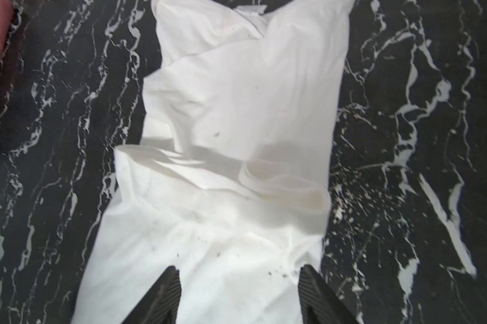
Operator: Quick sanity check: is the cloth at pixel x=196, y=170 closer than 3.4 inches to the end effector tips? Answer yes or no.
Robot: No.
